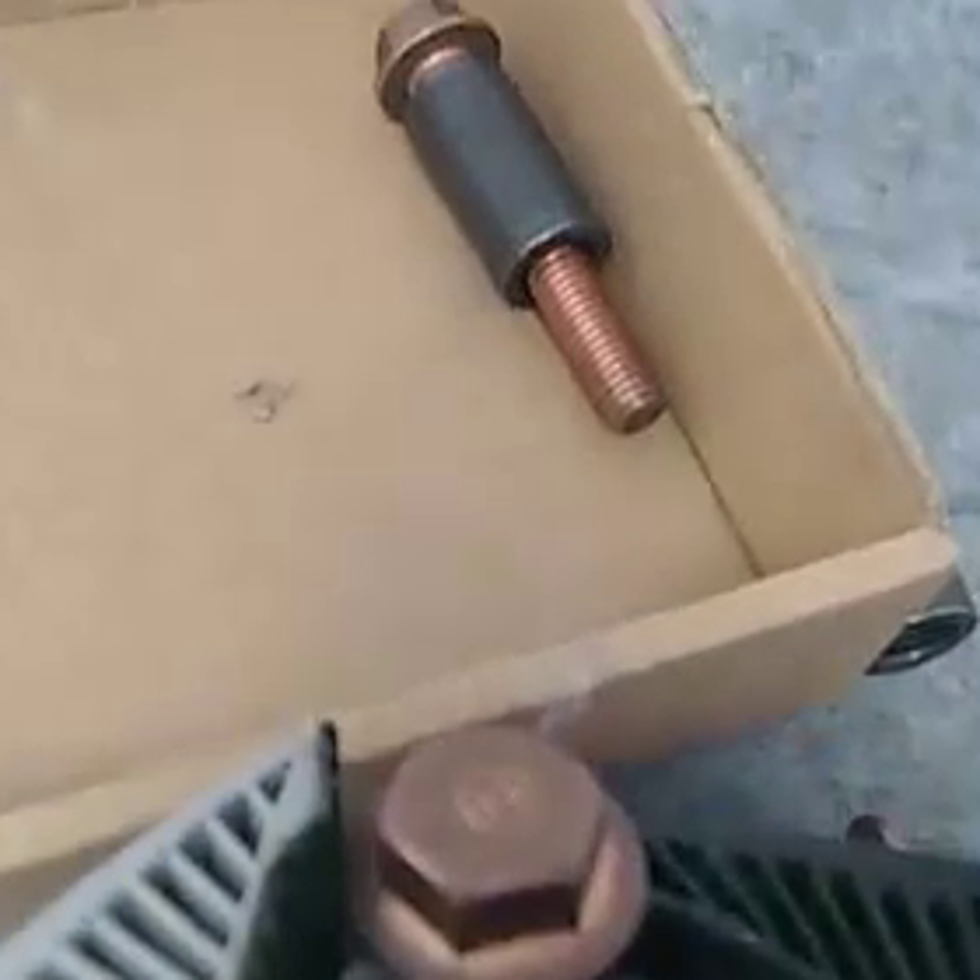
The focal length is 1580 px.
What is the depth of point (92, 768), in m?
0.20
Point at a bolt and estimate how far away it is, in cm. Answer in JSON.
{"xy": [495, 166], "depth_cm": 22.7}
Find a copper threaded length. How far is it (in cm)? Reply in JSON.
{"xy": [572, 306], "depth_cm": 22.3}
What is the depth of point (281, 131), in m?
0.24
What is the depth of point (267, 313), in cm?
22.9
